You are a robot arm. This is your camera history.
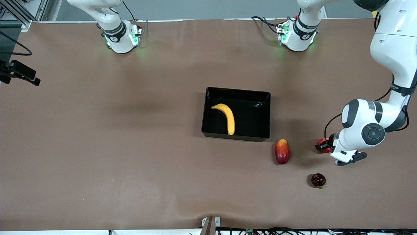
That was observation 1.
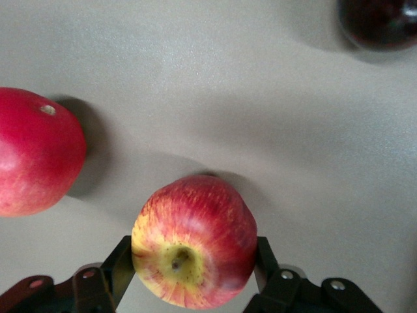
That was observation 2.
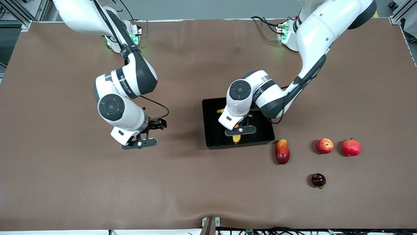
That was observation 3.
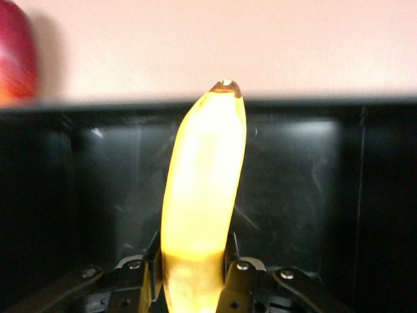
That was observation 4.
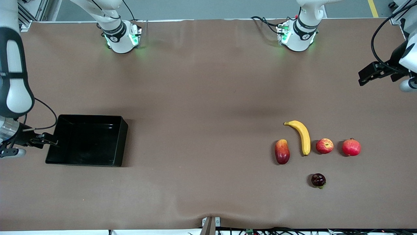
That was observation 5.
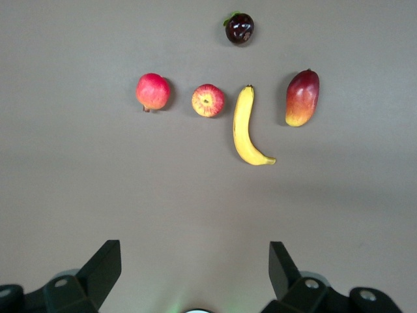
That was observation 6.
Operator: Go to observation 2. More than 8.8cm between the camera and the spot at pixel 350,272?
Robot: yes
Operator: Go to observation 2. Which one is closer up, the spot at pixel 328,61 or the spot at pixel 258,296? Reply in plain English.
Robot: The spot at pixel 258,296, it seems.
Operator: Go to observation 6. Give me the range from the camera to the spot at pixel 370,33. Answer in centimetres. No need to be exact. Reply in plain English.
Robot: It's about 55cm away.
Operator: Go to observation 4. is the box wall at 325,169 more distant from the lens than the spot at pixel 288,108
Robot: yes
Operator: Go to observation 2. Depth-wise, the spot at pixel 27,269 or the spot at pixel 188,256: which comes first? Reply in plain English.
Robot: That's the spot at pixel 188,256.
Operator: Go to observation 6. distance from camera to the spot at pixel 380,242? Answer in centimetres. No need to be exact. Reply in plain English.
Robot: It's about 63cm away.
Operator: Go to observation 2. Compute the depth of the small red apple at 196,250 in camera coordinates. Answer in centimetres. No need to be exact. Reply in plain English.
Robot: The depth is 13cm.
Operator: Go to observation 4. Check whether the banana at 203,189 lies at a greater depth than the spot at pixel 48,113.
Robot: no
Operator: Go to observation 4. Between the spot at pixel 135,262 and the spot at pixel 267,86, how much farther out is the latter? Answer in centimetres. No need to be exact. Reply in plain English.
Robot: Just about 12cm.
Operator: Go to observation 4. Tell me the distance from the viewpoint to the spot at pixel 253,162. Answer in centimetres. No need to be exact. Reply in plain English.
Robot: Maybe 25cm.
